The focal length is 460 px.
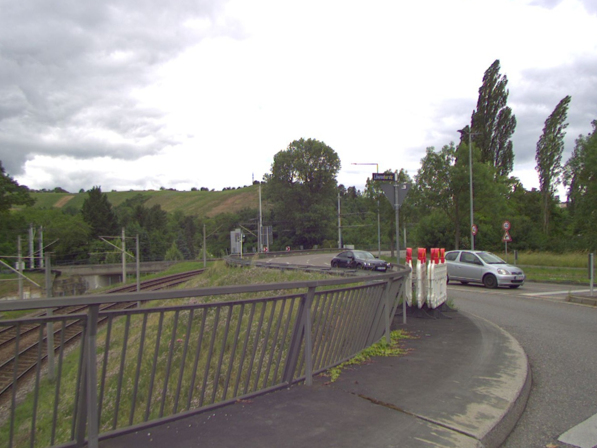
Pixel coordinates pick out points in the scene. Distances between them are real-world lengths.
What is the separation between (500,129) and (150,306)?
66.7 meters

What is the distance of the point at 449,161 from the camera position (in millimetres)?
41913

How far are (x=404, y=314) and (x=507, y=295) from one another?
772 centimetres

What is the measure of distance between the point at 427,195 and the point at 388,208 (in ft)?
30.6

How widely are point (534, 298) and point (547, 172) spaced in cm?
4610

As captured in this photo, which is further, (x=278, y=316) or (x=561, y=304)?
(x=561, y=304)

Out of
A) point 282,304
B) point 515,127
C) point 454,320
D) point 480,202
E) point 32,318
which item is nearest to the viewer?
point 454,320

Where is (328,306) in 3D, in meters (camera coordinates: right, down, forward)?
(0.71, 1.88, 10.89)

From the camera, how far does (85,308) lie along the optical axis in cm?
3685

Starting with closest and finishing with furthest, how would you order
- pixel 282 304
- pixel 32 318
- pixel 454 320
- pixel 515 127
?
pixel 454 320, pixel 282 304, pixel 32 318, pixel 515 127

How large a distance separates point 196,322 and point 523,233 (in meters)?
43.4

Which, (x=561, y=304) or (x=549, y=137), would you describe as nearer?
(x=561, y=304)

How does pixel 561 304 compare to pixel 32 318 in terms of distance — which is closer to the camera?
pixel 561 304

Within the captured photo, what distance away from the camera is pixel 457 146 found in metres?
38.9

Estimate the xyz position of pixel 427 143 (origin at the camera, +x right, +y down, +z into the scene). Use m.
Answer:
(10.52, -6.28, 39.00)

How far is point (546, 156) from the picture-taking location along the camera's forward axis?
54379 mm

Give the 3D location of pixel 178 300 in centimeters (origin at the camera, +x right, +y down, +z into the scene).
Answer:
(-643, 392, 2407)

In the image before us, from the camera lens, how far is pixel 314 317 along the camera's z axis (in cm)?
1144

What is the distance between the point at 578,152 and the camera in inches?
1183

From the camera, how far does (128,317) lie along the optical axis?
32729mm

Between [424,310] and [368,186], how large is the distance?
40.6 meters

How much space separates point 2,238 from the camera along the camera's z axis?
73484 mm

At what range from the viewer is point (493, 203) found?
130 feet
